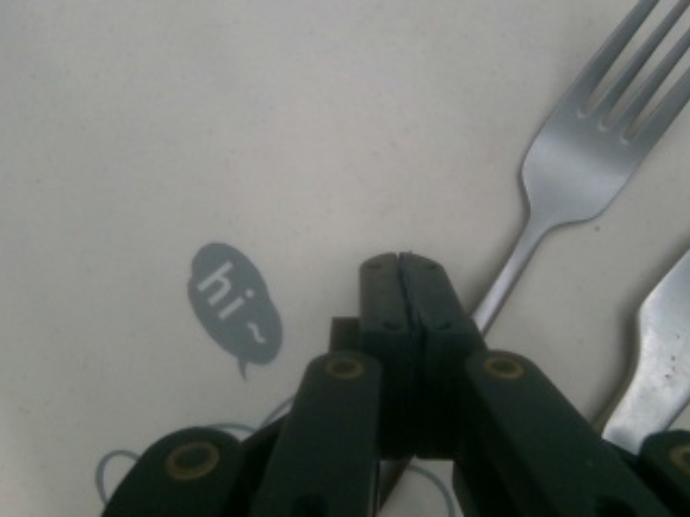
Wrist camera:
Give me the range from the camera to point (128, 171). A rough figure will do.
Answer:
12cm
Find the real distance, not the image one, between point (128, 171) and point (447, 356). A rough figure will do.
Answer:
9cm
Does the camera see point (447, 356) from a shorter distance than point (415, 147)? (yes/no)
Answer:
Yes
